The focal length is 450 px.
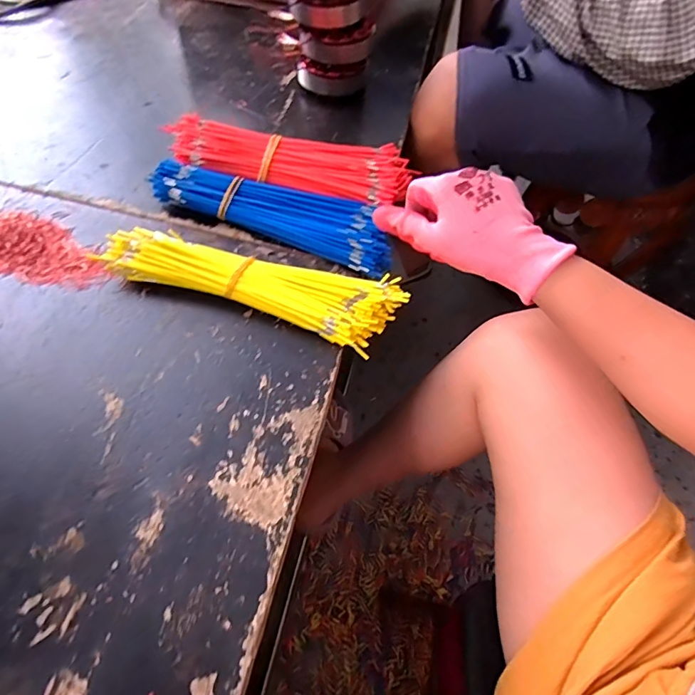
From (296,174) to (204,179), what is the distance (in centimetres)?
9.3

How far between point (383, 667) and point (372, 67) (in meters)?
0.91

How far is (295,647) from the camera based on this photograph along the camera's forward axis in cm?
74.9

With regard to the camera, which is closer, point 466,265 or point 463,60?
point 466,265

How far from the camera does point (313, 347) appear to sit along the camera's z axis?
393 millimetres

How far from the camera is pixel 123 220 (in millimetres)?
452

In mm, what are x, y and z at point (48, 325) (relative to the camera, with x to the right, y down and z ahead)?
(-262, -20, 394)

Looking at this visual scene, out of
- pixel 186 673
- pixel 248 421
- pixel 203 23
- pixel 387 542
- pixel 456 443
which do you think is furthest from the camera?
pixel 387 542

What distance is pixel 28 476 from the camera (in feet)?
1.08

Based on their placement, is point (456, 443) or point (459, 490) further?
point (459, 490)

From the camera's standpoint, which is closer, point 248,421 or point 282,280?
point 248,421

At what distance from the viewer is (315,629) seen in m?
0.77

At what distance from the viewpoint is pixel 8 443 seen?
34.3 centimetres

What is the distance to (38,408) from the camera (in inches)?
14.09

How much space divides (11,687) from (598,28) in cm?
82.8

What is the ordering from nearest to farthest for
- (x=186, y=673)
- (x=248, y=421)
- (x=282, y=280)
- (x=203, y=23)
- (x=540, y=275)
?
1. (x=186, y=673)
2. (x=540, y=275)
3. (x=248, y=421)
4. (x=282, y=280)
5. (x=203, y=23)

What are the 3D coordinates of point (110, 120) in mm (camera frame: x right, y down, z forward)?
(-278, -266, 527)

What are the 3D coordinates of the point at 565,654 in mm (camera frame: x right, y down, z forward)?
(174, 244, 357)

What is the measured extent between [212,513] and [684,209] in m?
0.99

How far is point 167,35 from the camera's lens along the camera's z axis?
631mm

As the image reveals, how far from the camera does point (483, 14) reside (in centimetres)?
90.8

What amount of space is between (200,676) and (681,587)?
359 millimetres

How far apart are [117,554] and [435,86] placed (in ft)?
1.85
